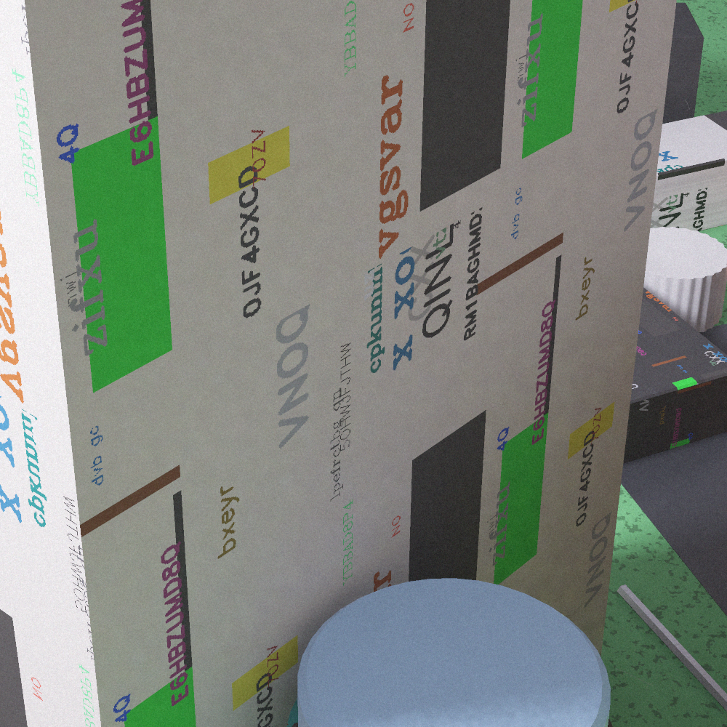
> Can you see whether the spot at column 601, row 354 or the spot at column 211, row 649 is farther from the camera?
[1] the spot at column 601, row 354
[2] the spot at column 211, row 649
1
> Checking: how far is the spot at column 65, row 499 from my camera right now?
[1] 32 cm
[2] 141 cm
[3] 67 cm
1
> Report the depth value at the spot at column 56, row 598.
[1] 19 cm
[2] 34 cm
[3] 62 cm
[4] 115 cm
2
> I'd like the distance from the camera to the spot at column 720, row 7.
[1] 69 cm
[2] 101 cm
2
